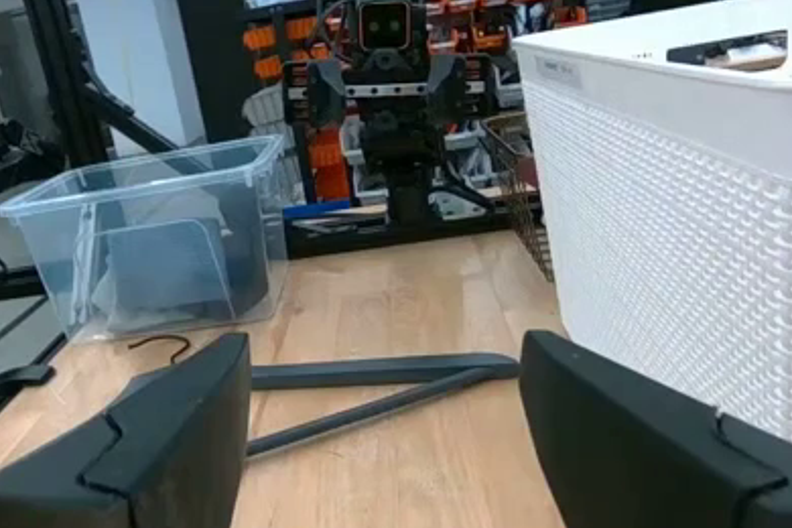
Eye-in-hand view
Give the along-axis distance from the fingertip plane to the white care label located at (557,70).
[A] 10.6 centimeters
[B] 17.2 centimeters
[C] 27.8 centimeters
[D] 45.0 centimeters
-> [C]
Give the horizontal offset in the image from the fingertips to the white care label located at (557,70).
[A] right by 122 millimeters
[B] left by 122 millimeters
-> [A]
